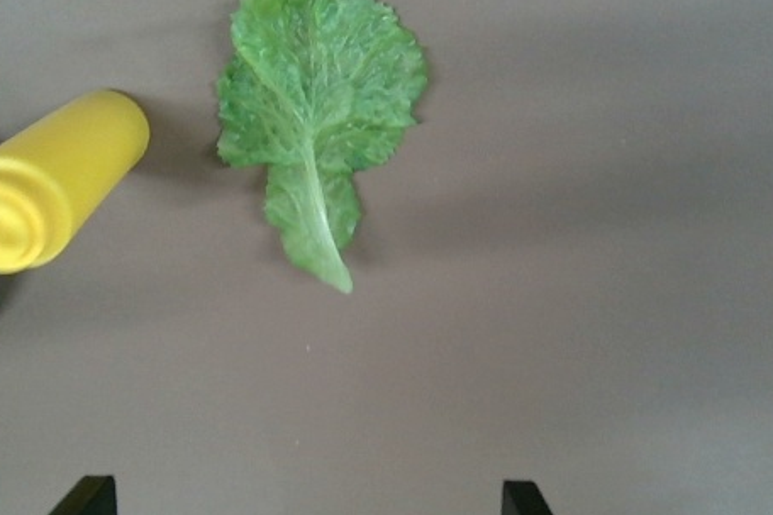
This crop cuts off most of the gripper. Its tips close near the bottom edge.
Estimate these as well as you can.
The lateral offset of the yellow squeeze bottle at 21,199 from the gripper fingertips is 11.6 cm left.
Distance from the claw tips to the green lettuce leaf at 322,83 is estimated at 25.4 cm.
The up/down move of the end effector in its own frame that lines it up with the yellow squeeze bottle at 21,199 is 7.2 cm up.
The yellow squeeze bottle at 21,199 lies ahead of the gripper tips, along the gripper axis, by 9.4 cm.
